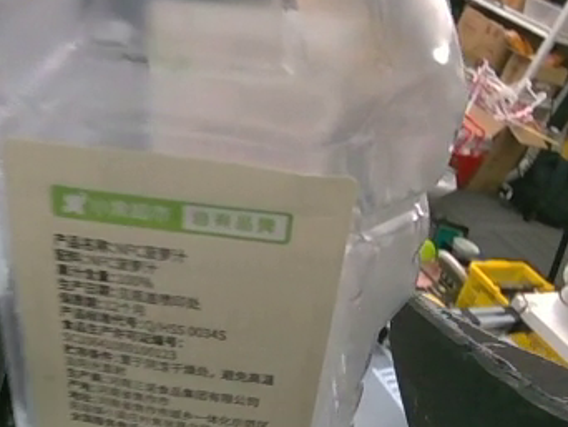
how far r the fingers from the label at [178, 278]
Looks like 51 mm.

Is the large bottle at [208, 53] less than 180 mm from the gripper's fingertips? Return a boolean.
True

